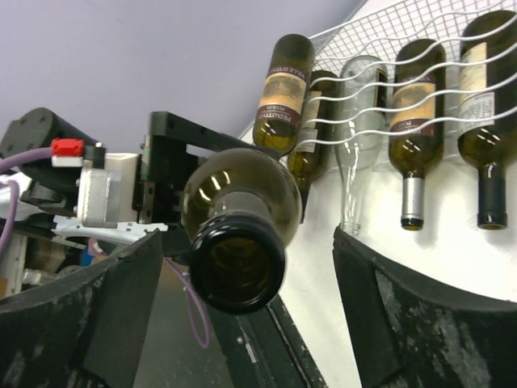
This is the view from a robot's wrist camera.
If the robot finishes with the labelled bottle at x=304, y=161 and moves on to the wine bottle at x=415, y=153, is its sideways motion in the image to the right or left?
Right
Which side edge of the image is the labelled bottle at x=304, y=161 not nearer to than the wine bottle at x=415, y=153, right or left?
Right
